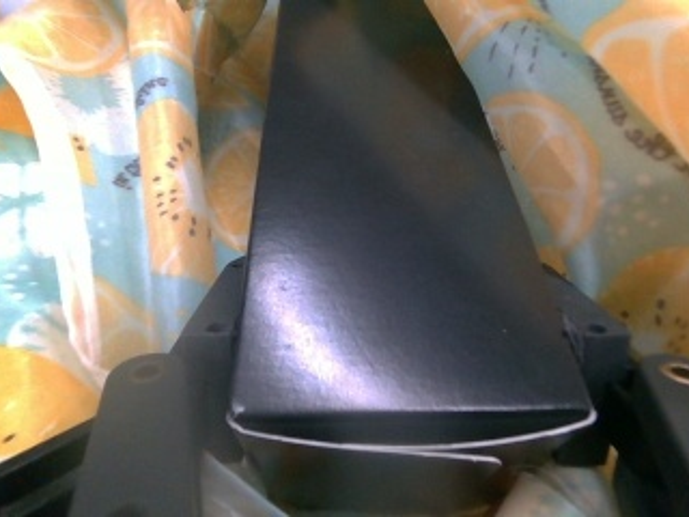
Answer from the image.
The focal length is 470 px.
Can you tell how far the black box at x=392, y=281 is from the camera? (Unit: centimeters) Around 7.5 centimeters.
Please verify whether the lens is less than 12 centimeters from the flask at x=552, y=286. I can't spot any flask.
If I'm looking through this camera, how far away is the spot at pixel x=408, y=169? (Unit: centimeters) It's about 9.2 centimeters away.
